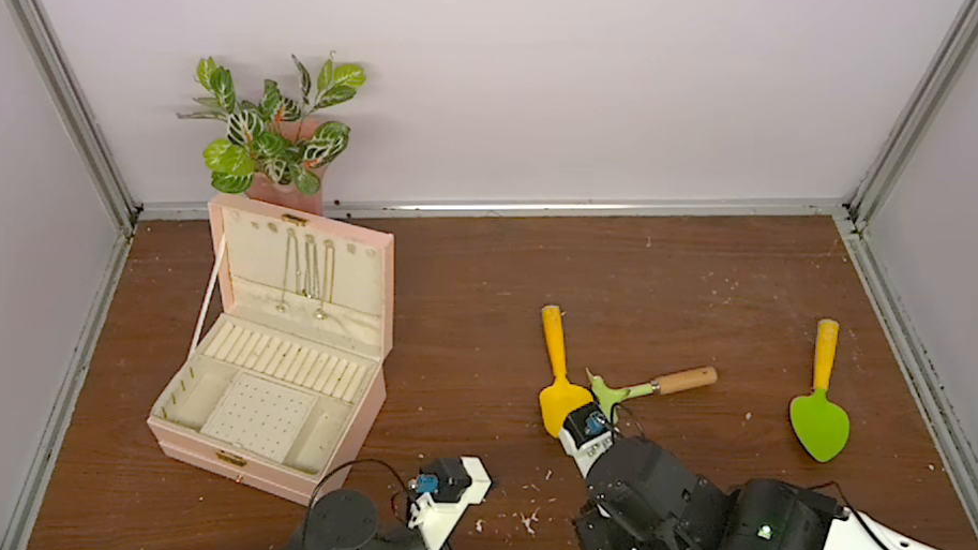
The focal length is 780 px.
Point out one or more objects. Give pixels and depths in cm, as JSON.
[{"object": "potted plant pink vase", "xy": [274, 150], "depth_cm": 90.6}]
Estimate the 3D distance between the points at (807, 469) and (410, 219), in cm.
66.1
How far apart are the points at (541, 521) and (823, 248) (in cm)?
64.0
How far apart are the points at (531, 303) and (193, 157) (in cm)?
49.8
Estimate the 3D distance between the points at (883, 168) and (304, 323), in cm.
89.4
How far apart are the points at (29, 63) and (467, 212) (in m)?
0.646
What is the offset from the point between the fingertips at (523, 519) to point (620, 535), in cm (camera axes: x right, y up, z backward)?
7.3, 1.8, 10.3
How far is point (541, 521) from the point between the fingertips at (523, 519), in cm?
16.4
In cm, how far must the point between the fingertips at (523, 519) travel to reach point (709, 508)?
23.3
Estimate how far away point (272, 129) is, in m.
1.017
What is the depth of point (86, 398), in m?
1.037
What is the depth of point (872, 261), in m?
1.232
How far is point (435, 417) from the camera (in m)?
0.999
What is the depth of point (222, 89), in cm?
96.7
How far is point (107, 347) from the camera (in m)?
1.095
